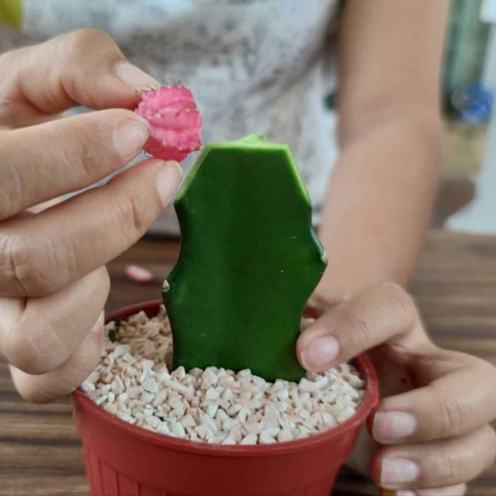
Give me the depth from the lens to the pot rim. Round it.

14 inches

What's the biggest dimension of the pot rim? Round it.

4 inches

